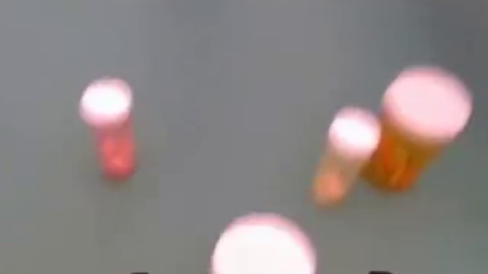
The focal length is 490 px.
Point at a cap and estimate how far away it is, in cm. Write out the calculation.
Location: (425, 97)
Opposite edges: (394, 80), (464, 126)
Span in pixels = √((464 − 394)² + (126 − 80)²) = 84 px
True span ≈ 4.5 cm
Depth = focal length × true span / span in pixels = 490 × 4.5 / 84 = 26.2 cm
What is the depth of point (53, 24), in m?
0.369
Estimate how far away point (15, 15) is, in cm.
37.0
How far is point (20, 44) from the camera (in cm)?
35.6
